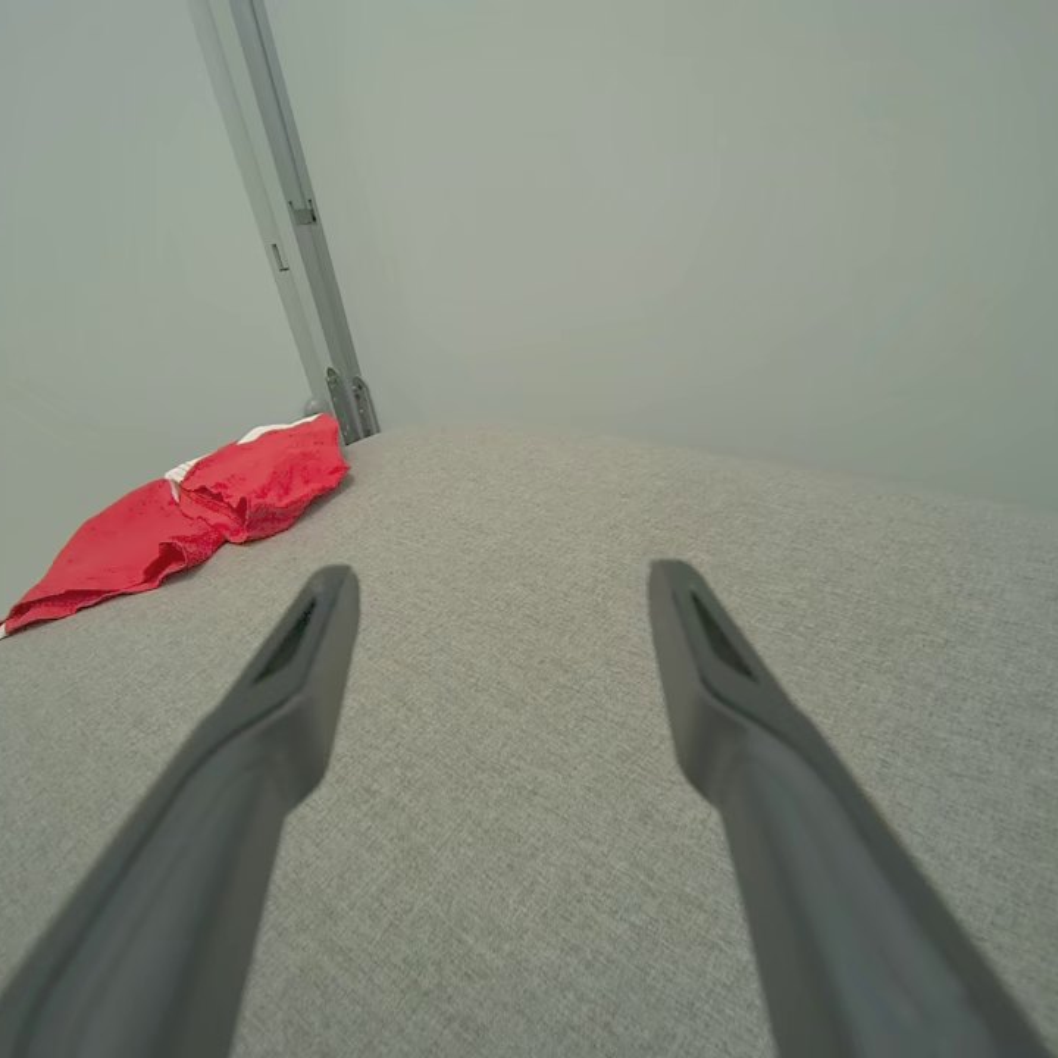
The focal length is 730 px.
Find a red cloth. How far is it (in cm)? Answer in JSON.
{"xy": [282, 460], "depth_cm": 50.3}
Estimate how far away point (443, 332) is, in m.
1.009
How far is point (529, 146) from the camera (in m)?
0.776
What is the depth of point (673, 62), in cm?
63.5
